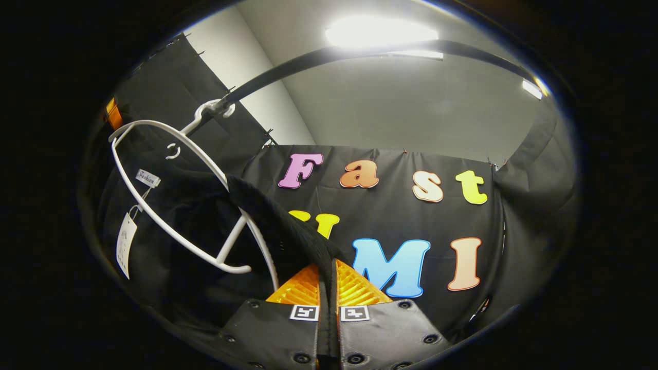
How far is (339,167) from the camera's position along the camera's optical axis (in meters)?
1.04

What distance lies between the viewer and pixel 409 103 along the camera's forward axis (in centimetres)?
160.0

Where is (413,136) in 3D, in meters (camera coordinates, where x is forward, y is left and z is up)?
(2.044, -1.189, 0.839)

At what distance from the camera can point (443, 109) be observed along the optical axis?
1.46 metres

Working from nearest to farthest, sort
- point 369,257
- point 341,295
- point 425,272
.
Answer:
point 341,295 → point 425,272 → point 369,257

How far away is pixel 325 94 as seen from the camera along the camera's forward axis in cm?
189.4

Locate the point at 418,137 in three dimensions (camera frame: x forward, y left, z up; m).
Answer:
(2.026, -1.258, 0.824)

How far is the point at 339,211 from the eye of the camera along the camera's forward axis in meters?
0.83

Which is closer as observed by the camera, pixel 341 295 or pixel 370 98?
pixel 341 295

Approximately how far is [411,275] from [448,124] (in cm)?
213.8

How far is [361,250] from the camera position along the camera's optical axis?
65.8 centimetres

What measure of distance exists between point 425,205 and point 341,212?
1.418ft

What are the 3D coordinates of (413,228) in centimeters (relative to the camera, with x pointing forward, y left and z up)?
(65.5, -37.0, -20.5)

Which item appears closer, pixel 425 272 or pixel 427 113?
pixel 425 272

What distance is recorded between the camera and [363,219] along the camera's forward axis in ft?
2.52

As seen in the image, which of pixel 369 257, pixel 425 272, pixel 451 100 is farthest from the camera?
pixel 451 100

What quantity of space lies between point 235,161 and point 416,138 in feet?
7.41

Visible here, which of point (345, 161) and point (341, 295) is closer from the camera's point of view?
point (341, 295)

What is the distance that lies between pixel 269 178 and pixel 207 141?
0.59 m

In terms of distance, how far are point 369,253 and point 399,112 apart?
1970mm

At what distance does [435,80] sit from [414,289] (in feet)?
6.96

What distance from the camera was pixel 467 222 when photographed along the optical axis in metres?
0.56

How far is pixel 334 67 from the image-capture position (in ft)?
4.77
